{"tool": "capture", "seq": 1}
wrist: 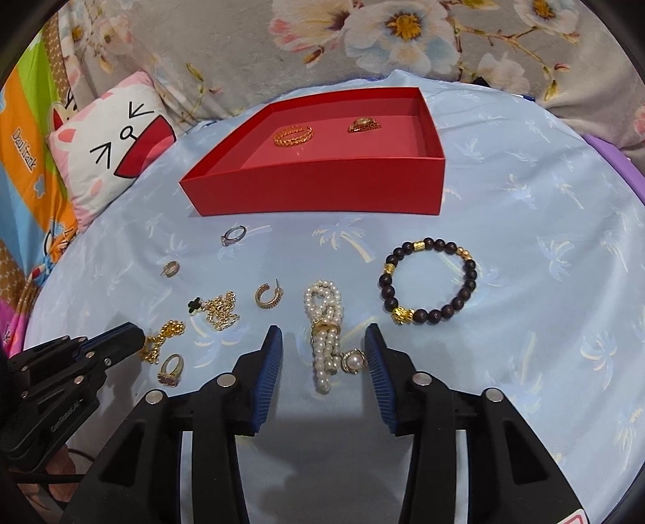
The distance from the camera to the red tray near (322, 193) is 19 cm.
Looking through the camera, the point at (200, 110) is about 51 cm away.
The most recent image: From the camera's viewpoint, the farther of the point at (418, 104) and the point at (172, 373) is the point at (418, 104).
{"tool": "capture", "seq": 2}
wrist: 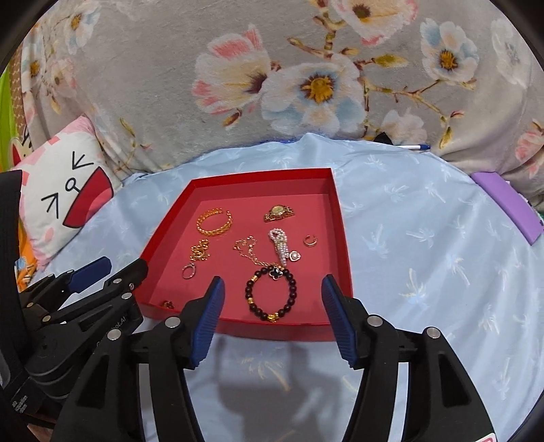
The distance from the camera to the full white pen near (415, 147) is 40 cm.
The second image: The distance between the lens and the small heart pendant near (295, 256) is 25 cm.
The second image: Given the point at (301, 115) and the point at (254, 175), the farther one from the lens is the point at (301, 115).
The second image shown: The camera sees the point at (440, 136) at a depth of 36 cm.
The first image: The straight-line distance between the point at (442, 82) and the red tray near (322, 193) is 42 cm.
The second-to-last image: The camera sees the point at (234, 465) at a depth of 5 cm.
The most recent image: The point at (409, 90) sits 30 cm from the camera.
